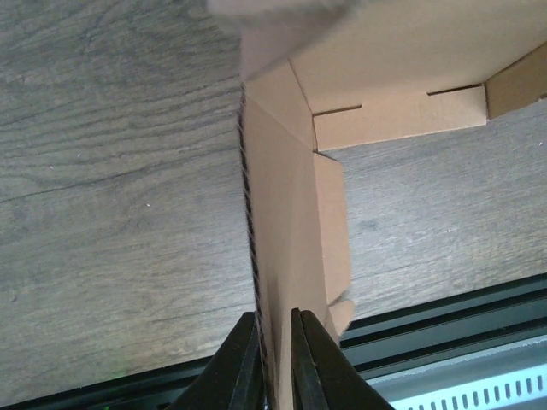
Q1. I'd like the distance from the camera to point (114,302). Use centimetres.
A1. I'd say 30.1 centimetres.

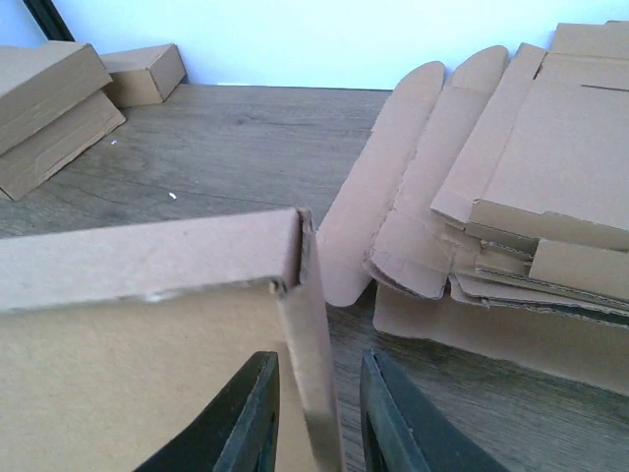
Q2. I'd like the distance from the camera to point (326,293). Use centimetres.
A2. I'd say 25.6 centimetres.

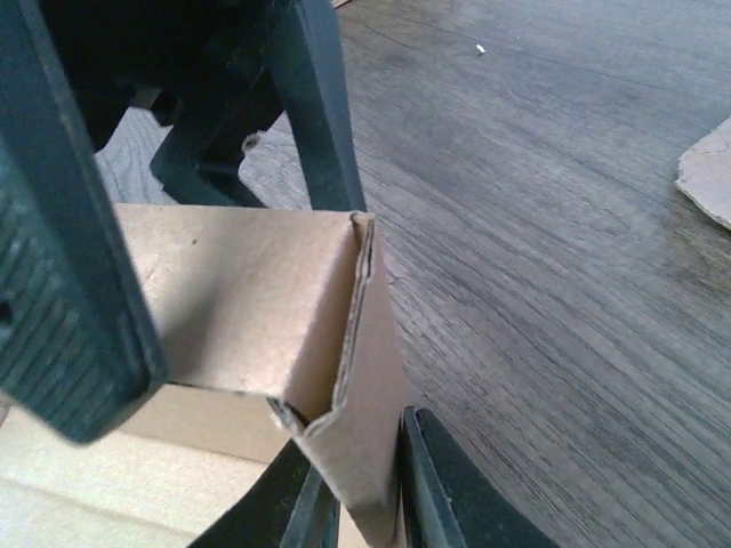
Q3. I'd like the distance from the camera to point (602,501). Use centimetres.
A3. I'd say 14.3 centimetres.

